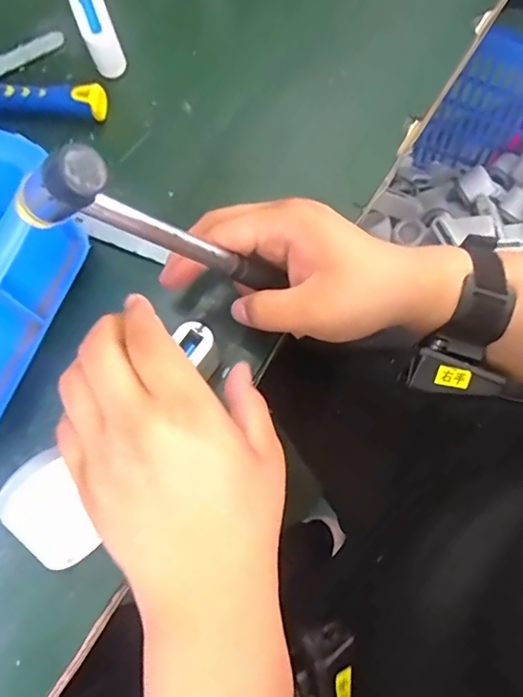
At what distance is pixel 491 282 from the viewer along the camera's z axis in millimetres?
326

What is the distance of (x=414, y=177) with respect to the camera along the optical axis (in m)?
1.024

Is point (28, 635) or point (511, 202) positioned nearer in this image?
point (28, 635)

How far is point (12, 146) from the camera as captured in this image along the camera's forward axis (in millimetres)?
330

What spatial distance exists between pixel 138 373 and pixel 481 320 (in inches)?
8.34

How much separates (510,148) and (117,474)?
3.390 feet

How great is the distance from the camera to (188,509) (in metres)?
0.236

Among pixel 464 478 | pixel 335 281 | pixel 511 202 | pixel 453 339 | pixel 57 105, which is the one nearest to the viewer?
pixel 335 281

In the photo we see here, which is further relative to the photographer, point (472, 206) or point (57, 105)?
point (472, 206)

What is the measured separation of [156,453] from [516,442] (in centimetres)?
25.2

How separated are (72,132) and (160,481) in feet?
1.049

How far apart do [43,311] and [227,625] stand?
24.5cm

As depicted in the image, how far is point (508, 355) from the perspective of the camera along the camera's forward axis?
349 mm

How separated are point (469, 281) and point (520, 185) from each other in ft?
2.474

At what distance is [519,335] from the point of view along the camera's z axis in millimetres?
338

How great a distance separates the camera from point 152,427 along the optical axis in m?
0.240

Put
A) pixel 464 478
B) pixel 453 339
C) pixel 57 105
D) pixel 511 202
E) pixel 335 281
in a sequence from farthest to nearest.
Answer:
1. pixel 511 202
2. pixel 57 105
3. pixel 464 478
4. pixel 453 339
5. pixel 335 281

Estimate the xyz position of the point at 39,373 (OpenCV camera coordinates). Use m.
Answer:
(-0.161, 0.021, 0.397)

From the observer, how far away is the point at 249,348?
1.237 ft

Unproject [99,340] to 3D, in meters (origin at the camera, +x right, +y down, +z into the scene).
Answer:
(-0.080, -0.002, 0.270)

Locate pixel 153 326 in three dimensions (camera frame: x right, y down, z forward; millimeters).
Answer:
(-54, -9, 273)

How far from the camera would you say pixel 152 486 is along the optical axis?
234 millimetres

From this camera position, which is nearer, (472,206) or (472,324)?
(472,324)
